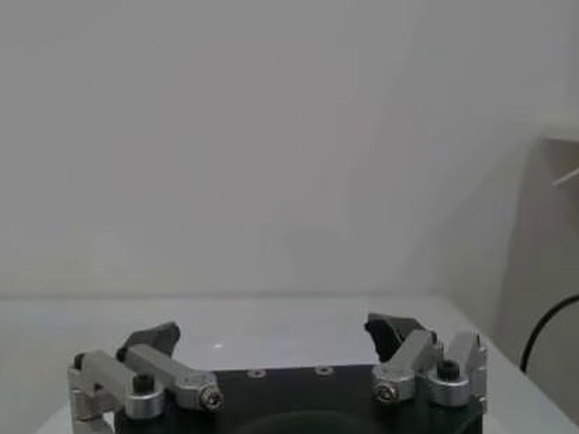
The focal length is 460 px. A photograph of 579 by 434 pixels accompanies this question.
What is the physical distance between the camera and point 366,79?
22.39 inches

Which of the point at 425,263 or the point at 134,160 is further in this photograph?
the point at 425,263

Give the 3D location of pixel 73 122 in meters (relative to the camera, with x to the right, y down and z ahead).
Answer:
(-0.266, -0.116, 0.550)

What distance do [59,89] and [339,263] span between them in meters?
0.41

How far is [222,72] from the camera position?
21.71 inches

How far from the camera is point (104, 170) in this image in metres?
0.57

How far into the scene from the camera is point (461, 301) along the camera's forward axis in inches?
25.62

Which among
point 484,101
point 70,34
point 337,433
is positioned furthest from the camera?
point 484,101

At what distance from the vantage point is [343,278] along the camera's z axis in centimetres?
62.5

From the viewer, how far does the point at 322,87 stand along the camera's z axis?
1.858 feet

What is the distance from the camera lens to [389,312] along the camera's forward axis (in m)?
0.58

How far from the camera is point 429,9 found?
55.7 cm

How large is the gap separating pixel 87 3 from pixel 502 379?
589 mm

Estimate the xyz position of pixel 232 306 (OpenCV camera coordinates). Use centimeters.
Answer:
(-7.3, 11.4, 58.4)

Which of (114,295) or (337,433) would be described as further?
(114,295)

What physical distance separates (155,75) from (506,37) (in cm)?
42.2

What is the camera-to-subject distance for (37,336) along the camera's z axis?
1.603ft

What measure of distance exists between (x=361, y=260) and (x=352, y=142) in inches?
6.12

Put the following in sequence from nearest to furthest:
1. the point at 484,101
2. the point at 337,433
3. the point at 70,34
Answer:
the point at 337,433 < the point at 70,34 < the point at 484,101

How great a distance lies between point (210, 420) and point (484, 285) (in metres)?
0.58

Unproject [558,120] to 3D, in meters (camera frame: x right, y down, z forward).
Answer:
(0.332, -0.120, 0.603)

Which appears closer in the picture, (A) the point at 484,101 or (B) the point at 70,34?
(B) the point at 70,34

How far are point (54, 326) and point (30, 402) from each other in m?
0.16
